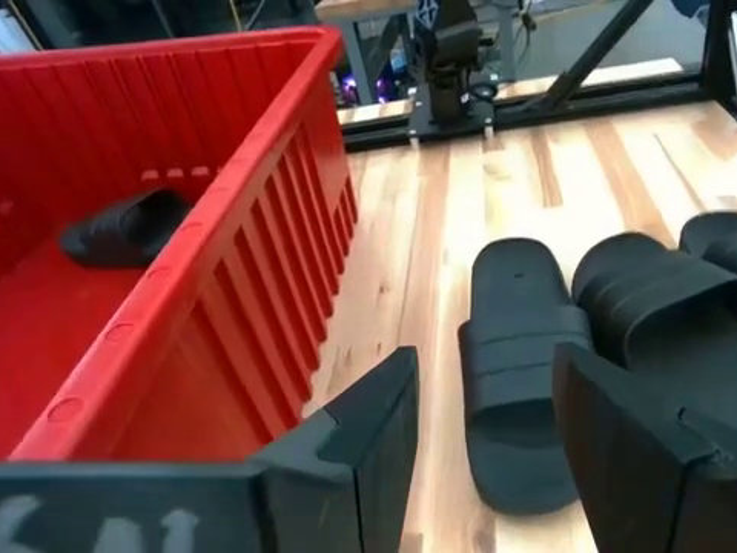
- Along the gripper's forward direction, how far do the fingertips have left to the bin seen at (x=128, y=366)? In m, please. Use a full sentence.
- Projected onto the approach axis, the distance from the fingertips to the bin seen at (x=128, y=366) comes to 0.047 m.
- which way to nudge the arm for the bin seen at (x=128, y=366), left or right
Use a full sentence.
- The bin seen at (x=128, y=366) is positioned to the gripper's left.
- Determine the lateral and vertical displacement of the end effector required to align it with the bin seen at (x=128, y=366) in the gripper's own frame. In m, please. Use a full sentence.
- The sideways and vertical offset from the gripper's axis to the bin seen at (x=128, y=366) is 0.115 m left and 0.027 m down.
